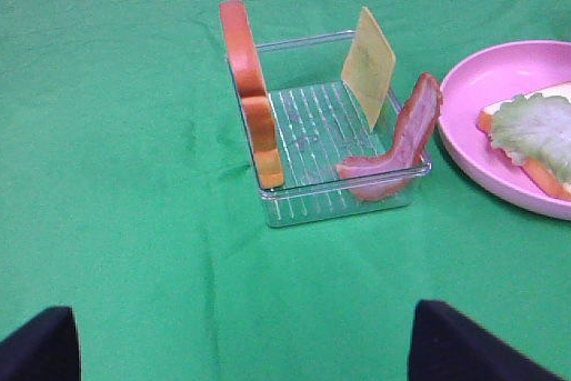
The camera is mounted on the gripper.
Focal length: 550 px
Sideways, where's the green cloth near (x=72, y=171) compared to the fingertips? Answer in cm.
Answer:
15.1 to the left
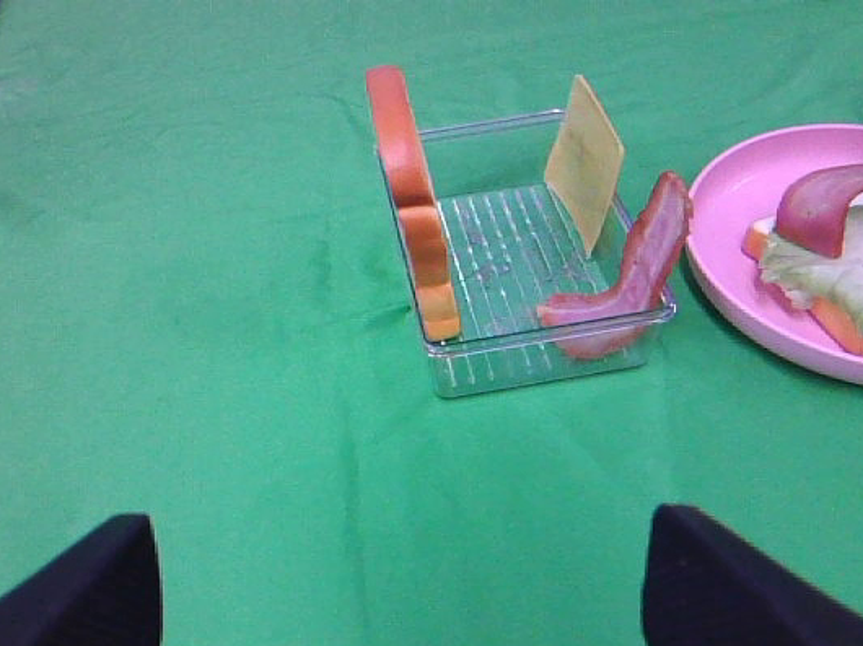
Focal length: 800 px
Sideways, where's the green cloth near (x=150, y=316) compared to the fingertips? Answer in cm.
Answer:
15.1 to the left
